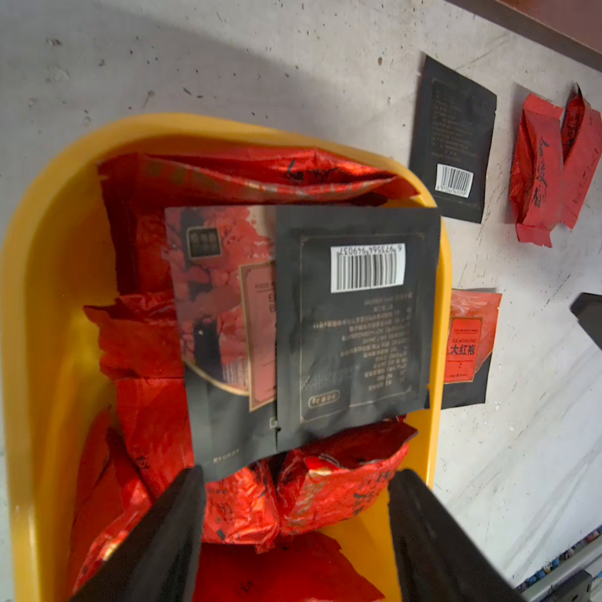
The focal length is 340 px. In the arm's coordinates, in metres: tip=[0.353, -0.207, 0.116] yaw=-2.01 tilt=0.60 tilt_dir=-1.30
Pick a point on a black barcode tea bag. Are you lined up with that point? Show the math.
Black barcode tea bag: at (355, 256)
Spot straight below the gripper: (256, 429)
Gap right in the picture ≈ 0.037 m
Gap up in the picture ≈ 0.062 m
Picture right, in the arm's axes = (cos(yaw), sin(yaw)) = (cos(-2.01), sin(-2.01)) = (-0.425, -0.905)
Picture up, in the arm's axes = (-sin(yaw), cos(yaw)) = (0.905, -0.425)
Move = gap right · picture right + gap up · picture up = 0.037 · (-0.425, -0.905) + 0.062 · (0.905, -0.425) = (0.040, -0.060) m
Target = tip + move = (0.353, -0.207) + (0.040, -0.060) = (0.393, -0.267) m
Distance to move = √(0.040² + (-0.060)²) = 0.072 m
Lined up (within 0.02 m)? 0.072 ≥ 0.02, so no
